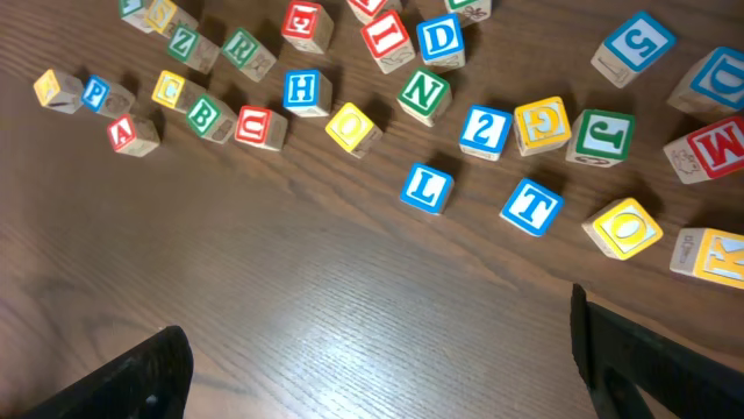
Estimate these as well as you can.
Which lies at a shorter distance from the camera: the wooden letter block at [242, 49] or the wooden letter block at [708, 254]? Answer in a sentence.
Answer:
The wooden letter block at [708, 254] is closer to the camera.
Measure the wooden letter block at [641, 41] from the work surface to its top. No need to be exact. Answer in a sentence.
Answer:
Its top is 3 centimeters up.
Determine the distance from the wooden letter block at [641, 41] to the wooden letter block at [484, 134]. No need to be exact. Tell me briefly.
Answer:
roughly 11 centimeters
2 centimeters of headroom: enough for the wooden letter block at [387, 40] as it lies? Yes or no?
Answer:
no
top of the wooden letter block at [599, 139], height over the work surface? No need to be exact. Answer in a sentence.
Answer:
It reaches 3 centimeters.
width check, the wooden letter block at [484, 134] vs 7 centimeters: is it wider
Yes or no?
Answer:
no
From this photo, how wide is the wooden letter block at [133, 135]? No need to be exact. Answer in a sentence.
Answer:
I'd put it at 4 centimeters.
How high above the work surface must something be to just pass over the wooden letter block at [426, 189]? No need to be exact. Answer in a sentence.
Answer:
Its top is 3 centimeters up.
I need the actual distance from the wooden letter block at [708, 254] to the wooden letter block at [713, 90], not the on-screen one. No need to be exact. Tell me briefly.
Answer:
Straight line: 10 centimeters.
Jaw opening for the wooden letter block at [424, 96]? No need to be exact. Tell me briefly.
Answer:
About 3 centimeters across.
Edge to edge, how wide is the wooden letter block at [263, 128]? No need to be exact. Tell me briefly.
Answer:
4 centimeters, roughly.
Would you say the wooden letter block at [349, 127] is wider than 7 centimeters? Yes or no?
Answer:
no
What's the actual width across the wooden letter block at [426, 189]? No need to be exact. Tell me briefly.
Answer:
About 3 centimeters across.
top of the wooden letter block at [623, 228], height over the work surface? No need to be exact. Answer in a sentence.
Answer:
It reaches 3 centimeters.
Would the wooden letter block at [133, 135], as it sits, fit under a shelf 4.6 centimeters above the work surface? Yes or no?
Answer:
yes
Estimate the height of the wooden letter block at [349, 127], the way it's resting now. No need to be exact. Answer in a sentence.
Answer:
It's 3 centimeters tall.
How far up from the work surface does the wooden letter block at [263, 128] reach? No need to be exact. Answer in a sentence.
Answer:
It stands 3 centimeters high.
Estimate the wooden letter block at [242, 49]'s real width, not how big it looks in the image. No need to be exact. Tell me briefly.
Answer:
3 centimeters or so.
